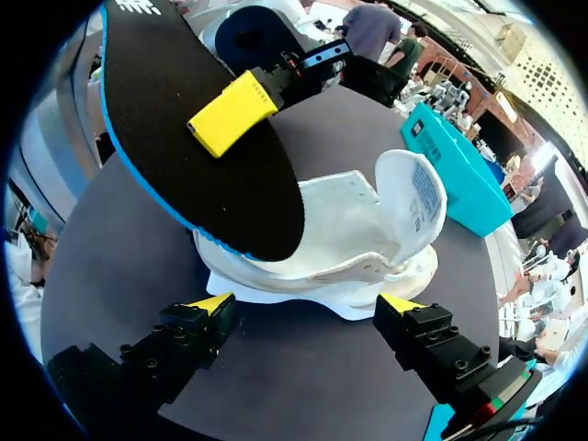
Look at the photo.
In the depth comparison of the spot at pixel (428, 144) and the spot at pixel (248, 323), the closer one is the spot at pixel (248, 323).
The image puts the spot at pixel (354, 280) at a depth of thirteen centimetres.
Of the spot at pixel (340, 299) and the spot at pixel (452, 168), the lower depth value goes to the spot at pixel (340, 299).
The distance between the camera and the spot at pixel (360, 231) comes out to seventeen centimetres.
The spot at pixel (199, 268) has a depth from the camera of eighteen centimetres.
The real-world distance between the spot at pixel (360, 231) and the spot at pixel (452, 168) is approximately thirty-one centimetres.
